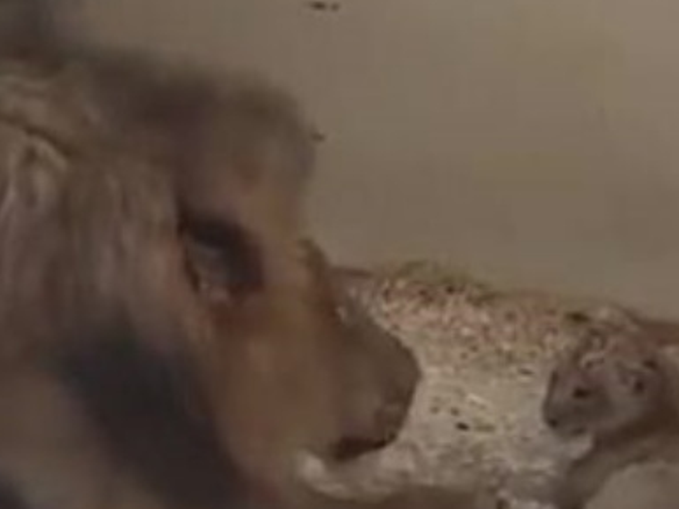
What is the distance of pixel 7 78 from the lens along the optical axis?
2880 mm

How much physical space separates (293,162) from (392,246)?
126 cm

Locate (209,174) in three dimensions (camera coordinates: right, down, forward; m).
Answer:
(-0.11, -0.07, 2.88)

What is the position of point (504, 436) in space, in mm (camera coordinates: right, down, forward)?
(163, 180, 3493)

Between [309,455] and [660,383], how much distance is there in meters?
0.31

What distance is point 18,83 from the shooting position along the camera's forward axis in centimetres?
287

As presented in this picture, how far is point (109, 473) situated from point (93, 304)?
0.44ft

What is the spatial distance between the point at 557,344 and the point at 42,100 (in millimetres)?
1123

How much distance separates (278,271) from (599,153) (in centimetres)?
117

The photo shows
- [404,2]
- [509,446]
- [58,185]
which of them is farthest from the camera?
[404,2]

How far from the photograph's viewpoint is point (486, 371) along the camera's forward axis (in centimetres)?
376

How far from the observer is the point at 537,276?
4.09 meters

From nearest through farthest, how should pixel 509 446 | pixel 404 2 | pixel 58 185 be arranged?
pixel 58 185 < pixel 509 446 < pixel 404 2

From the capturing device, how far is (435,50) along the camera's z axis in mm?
4120

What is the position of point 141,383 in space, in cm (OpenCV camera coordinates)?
(-15, 10, 275)

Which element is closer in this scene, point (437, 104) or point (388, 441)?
point (388, 441)

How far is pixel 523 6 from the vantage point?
4.03 meters

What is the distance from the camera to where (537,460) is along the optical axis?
11.2ft

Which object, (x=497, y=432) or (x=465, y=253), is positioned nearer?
(x=497, y=432)

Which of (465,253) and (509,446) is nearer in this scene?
(509,446)

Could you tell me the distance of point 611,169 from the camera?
158 inches

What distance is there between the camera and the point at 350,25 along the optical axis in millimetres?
4190

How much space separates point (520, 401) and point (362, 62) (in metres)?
0.69
